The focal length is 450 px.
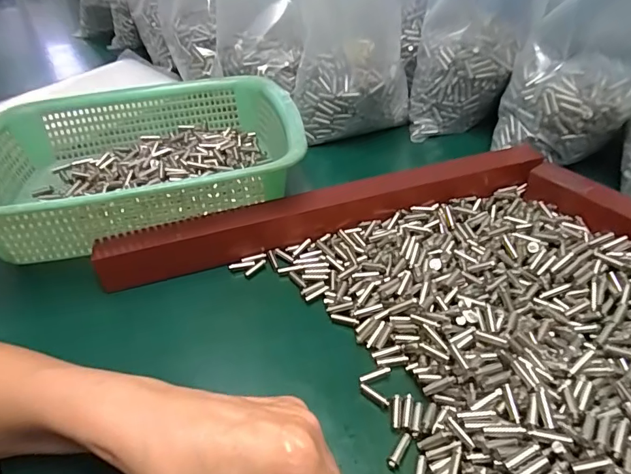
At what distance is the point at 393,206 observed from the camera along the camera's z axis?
1.330 feet

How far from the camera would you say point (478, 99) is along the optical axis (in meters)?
0.495

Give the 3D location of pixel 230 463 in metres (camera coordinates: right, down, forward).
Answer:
(-0.036, 0.095, 0.196)

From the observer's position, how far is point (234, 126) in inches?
20.95

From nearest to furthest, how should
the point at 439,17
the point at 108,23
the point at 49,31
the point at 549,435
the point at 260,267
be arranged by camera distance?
the point at 549,435, the point at 260,267, the point at 439,17, the point at 108,23, the point at 49,31

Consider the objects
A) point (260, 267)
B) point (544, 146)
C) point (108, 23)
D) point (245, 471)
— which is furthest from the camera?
point (108, 23)

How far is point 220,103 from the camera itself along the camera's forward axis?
517 mm

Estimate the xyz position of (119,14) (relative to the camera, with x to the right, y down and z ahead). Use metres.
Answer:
(-0.342, -0.390, 0.771)

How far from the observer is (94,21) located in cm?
82.6

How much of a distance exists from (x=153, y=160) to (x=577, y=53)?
40.2 centimetres

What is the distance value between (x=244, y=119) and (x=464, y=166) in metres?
0.259

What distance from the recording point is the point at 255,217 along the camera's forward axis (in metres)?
0.373

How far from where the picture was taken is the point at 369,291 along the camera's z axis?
0.343 m

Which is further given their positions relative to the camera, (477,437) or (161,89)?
(161,89)

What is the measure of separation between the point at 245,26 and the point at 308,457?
52.2 centimetres

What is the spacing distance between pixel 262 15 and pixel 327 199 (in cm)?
28.5

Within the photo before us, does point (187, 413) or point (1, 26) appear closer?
point (187, 413)

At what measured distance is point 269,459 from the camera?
197mm

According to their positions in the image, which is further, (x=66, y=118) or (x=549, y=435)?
(x=66, y=118)

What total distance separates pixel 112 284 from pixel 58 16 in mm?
1171

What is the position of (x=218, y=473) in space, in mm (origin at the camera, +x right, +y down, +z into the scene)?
(-41, 99, 195)

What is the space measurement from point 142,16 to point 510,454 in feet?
2.448

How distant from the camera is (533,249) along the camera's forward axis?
0.355m
